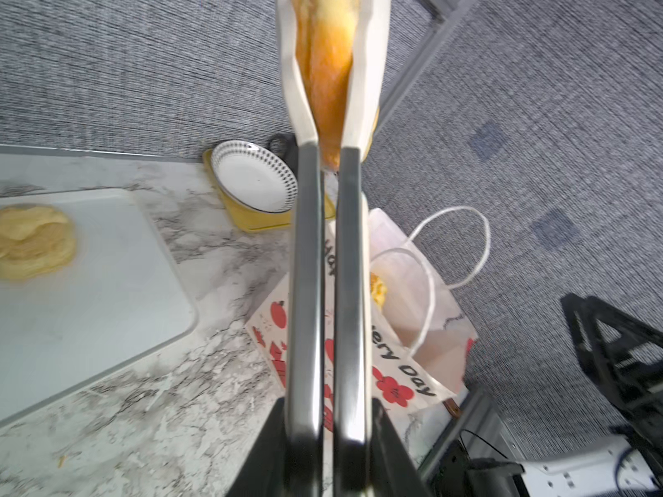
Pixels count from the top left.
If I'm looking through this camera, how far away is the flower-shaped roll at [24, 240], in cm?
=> 32.6 centimeters
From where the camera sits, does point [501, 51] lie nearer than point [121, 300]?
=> no
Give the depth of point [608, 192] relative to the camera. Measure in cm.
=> 53.5 centimeters
